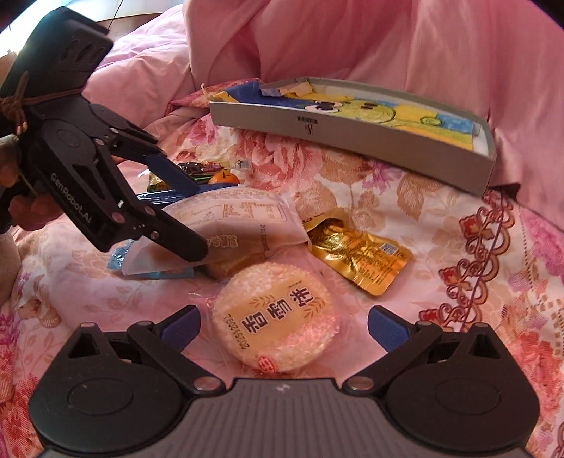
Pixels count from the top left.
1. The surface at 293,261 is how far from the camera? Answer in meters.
Close to 0.185 m.
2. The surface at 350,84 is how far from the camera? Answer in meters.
Close to 0.409 m.
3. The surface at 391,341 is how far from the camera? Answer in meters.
Close to 0.101 m.
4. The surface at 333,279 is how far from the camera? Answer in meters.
Close to 0.201 m.
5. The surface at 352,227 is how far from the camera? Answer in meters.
Close to 0.240 m.
